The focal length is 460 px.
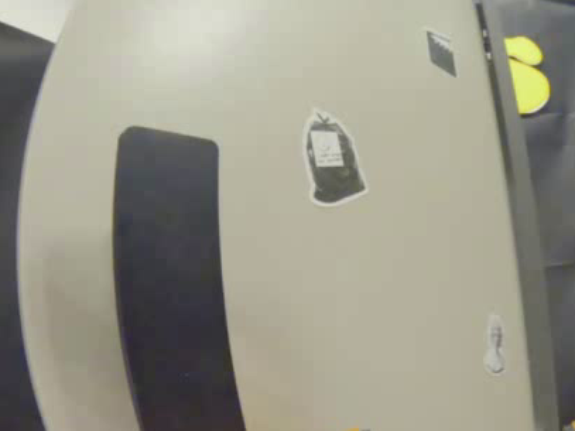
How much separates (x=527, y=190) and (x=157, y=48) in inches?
13.15

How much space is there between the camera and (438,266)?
0.888 feet

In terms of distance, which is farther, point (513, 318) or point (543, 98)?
point (543, 98)

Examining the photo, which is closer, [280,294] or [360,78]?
[280,294]

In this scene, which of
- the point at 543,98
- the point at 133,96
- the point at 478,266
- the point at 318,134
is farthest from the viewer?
the point at 543,98

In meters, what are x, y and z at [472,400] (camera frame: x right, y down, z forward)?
(0.118, 0.143, 0.264)

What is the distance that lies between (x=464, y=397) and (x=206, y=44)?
0.909ft

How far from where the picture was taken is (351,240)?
224 mm

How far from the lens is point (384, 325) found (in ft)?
0.741

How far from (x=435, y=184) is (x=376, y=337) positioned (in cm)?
13.0

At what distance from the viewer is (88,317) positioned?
0.443 ft

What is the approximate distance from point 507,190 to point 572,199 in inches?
23.89

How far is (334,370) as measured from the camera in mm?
196

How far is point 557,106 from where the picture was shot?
886 mm

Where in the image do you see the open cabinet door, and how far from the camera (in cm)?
[336,303], 20.8 cm

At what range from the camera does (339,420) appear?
0.188 m

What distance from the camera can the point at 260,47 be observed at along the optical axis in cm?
20.8

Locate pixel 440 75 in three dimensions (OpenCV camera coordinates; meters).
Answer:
(0.111, -0.127, 0.327)
